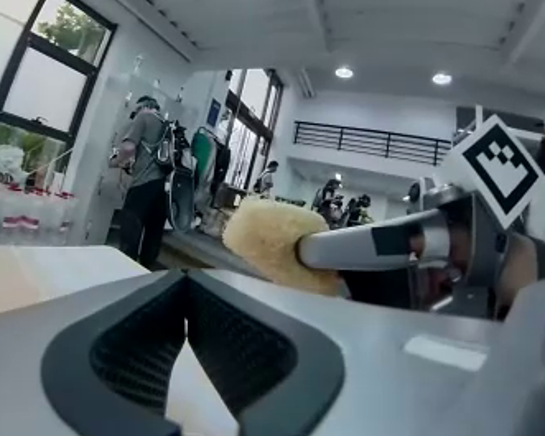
Prompt: Tell me the distance from the viewpoint to the spot at (117, 183).
Response: 212 cm

Prompt: How far does the spot at (264, 33) lie from the point of view of this shot?
Response: 253 cm

Prompt: For the spot at (211, 203) and the spot at (20, 183), how much farther from the camera is the first?
Response: 246 cm

Prompt: How far is the spot at (420, 127) from me, looking through this camera?
Response: 566 cm

